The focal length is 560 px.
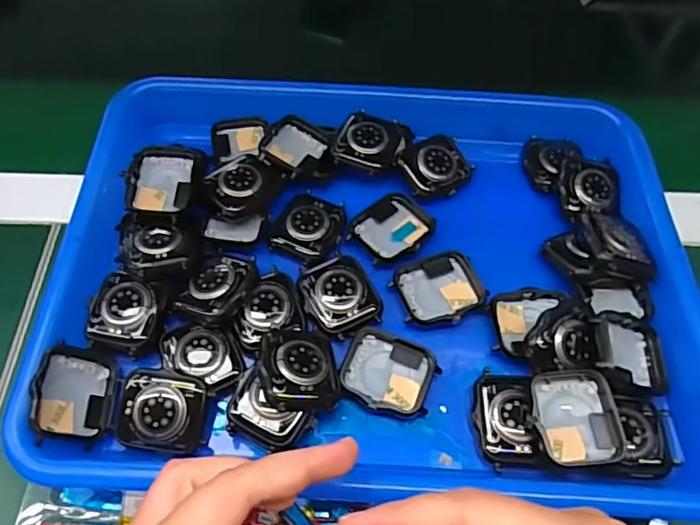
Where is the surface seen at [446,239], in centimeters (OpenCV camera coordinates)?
(5.4, -1.3, 31.8)

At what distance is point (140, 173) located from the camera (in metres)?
0.310

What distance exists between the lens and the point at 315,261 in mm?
307

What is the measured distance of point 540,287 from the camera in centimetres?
30.3

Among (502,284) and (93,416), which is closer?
(93,416)

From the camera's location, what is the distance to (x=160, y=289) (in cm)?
27.8

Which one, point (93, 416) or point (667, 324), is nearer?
point (93, 416)

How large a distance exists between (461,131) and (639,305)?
16.7 cm

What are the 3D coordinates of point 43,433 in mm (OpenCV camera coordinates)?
(-136, 76, 241)

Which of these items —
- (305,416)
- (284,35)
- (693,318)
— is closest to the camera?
(305,416)

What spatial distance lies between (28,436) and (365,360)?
157 mm

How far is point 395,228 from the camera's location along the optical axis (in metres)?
0.325

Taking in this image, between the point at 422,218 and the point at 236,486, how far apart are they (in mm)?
186

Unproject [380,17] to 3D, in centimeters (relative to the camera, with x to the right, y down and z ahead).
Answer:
(5.8, -47.2, 108.5)

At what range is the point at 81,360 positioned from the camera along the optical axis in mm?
266

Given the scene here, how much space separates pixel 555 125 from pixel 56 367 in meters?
0.327

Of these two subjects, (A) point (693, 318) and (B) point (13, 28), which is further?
(B) point (13, 28)

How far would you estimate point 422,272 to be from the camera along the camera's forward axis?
310mm

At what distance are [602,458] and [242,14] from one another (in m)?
1.158

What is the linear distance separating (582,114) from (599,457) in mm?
215

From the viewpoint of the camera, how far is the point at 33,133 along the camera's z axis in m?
0.480

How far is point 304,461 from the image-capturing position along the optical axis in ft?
0.658

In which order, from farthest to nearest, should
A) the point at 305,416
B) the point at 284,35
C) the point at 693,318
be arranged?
the point at 284,35 → the point at 693,318 → the point at 305,416
